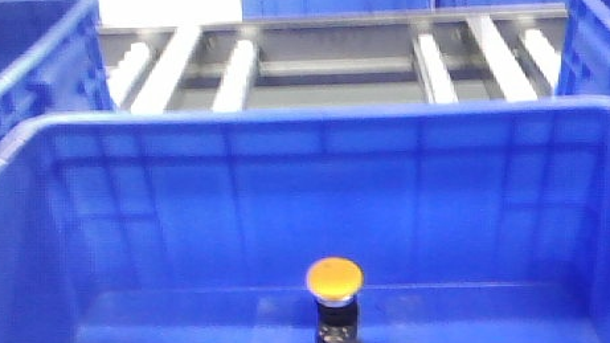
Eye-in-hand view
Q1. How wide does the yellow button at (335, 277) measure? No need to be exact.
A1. Roughly 0.04 meters

